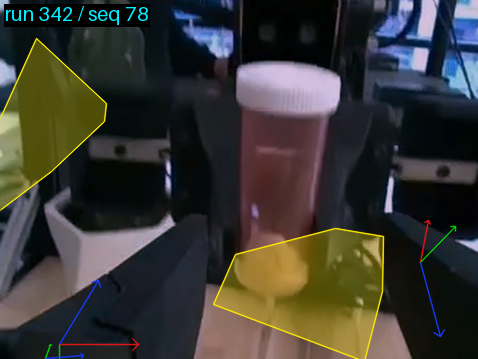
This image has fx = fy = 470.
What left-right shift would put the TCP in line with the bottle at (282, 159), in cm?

left 0.4 centimeters

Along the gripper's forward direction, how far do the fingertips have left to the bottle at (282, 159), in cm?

~1.3 centimeters

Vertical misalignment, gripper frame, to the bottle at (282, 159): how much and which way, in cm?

up 1.3 centimeters

